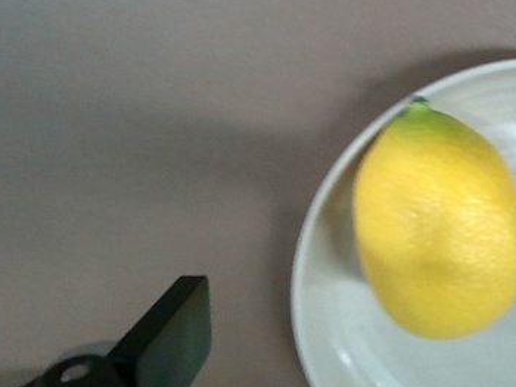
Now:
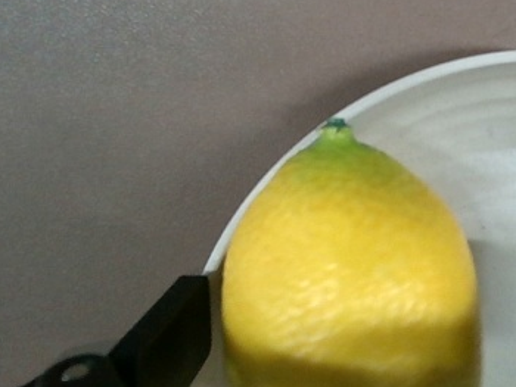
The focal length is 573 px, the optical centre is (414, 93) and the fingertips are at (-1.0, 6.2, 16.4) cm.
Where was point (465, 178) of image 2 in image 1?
[497, 139]
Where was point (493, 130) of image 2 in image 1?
out of view
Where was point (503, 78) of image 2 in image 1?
out of view
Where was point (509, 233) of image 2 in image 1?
out of view
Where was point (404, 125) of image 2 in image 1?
[458, 100]
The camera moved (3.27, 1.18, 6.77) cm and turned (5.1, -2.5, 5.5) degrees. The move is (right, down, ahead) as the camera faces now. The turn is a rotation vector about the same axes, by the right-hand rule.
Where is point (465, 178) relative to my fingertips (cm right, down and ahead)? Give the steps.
In image 1: (497, 139)
Lens distortion: small
With the camera's turn undone = (497, 139) rotated by (-5.1, 2.5, -5.5) degrees = (530, 182)
Parallax in x = 530 - 465 = 65 px
Pixels from centre = 530 - 414 = 116 px
Depth = (focal length * move right - pixels from centre * move ahead) / parallax = (573 * 3.27 - 116 * 6.77) / 65 = (1873.71 - 785.32) / 65 = 1088.39 / 65 = 16.7 cm
Right of the camera = (x - centre x) * depth / focal length = (465 - 414) * 16.7 / 573 = 1.5 cm
Down from the camera = (y - centre y) * depth / focal length = (178 - 93) * 16.7 / 573 = 2.5 cm
From the fingertips = (right, down, depth) - fingertips = (1.5, 2.5, 16.7) - (-1.0, 6.2, 16.4) = (2.5, -3.7, 0.3) cm
Is that point where the fingertips would close? no
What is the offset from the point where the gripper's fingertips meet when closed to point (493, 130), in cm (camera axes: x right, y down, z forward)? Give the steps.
In image 1: out of view, so can't triangulate
Depth ≈ 16.5 cm
Right of the camera = (x - centre x) * depth / focal length = (493 - 414) * 16.5 / 573 = 2.3 cm
Down from the camera = (y - centre y) * depth / focal length = (130 - 93) * 16.5 / 573 = 1.1 cm
From the fingertips = (right, down, depth) - fingertips = (2.3, 1.1, 16.5) - (-1.0, 6.2, 16.4) = (3.3, -5.1, 0.1) cm
Is that point where the fingertips would close? no
